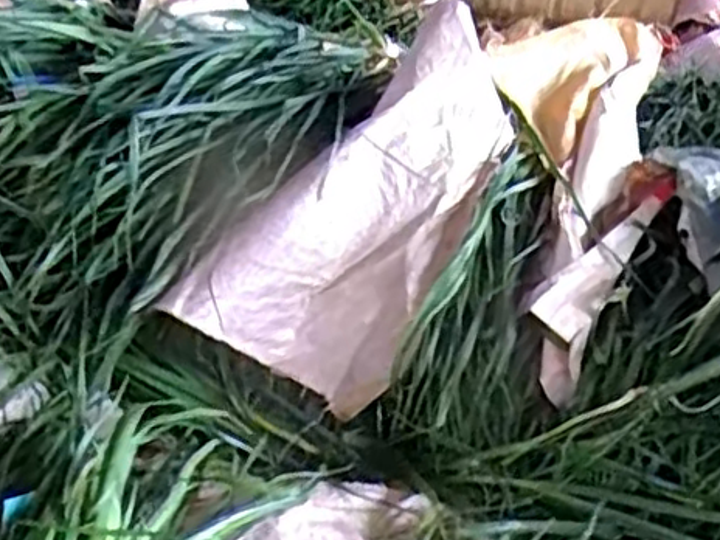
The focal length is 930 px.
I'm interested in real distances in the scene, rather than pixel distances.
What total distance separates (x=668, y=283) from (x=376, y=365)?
13.31 inches

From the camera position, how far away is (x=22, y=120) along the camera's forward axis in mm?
1147

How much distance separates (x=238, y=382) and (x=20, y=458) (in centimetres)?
29.6

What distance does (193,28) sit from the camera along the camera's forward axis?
50.51 inches

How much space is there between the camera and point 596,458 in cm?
93.5

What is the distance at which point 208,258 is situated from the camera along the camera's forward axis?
1.027 metres

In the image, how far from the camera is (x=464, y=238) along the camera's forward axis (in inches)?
40.91

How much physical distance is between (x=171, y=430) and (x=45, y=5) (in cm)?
64.1

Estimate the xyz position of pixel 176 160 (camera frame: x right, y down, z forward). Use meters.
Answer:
(-0.220, -0.131, 1.105)

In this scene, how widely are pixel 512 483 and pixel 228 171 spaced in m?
0.490

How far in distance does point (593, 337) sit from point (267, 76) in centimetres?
53.1

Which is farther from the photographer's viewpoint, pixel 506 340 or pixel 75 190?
pixel 75 190

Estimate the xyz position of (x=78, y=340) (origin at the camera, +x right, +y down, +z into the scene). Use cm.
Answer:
(-32.6, 8.1, 108.1)

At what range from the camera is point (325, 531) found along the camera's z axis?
2.521 ft

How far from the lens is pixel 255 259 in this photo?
40.27 inches

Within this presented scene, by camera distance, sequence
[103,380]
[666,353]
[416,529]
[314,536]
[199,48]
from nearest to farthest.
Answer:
[314,536]
[416,529]
[666,353]
[103,380]
[199,48]

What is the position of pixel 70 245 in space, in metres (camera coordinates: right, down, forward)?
(-0.338, -0.028, 1.083)

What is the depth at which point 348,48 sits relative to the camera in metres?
1.383

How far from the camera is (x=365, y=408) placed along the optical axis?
1.050 meters

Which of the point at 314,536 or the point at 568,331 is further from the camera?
the point at 568,331

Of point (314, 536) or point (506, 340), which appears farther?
point (506, 340)

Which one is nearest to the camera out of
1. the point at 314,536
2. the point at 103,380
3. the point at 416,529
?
the point at 314,536

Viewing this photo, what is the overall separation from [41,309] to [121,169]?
18.2cm
